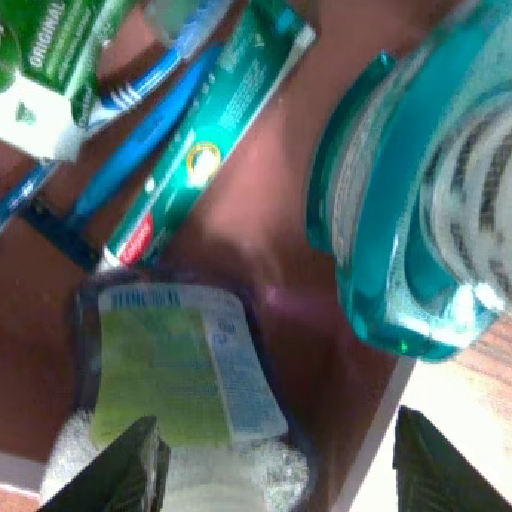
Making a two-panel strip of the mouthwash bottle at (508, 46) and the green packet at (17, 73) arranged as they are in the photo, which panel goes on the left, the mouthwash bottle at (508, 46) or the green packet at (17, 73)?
the green packet
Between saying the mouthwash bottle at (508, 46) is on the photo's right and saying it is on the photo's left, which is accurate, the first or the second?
the first
